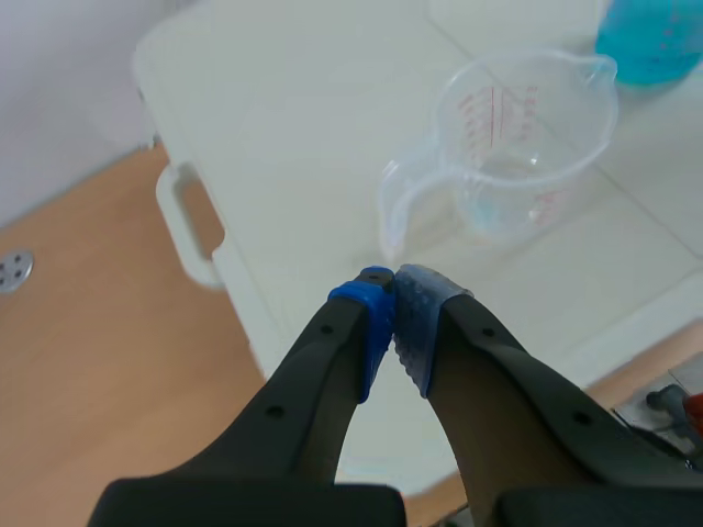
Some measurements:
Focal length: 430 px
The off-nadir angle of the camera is 28°.
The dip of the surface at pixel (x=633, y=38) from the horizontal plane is 88°.
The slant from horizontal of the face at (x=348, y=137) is 1°.
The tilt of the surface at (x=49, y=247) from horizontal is 0°.
